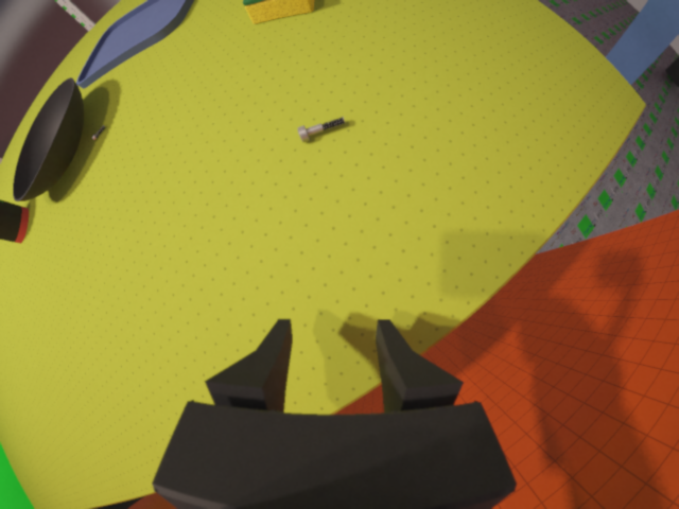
[request] Does the camera see the tray located at (x=131, y=34) at a greater distance than the bowl located at (x=58, y=146)? (Y/N)
[reply] Y
[request] For this image, determine the depth of the surface at (x=382, y=287). No need to be exact.
[reply] 16 cm
[request] How far is the surface at (x=114, y=398) from where the picture was taken? No need to be exact.
[reply] 18 cm
[request] distance camera the surface at (x=104, y=378)
No need to be exact.
[reply] 18 cm
[request] How far off is the bolt located at (x=317, y=128) from whoever took this picture? No need to be exact.
[reply] 17 cm
[request] Can you measure the bolt located at (x=317, y=128) to the bowl located at (x=58, y=146)? No need to be exact.
[reply] 30 cm
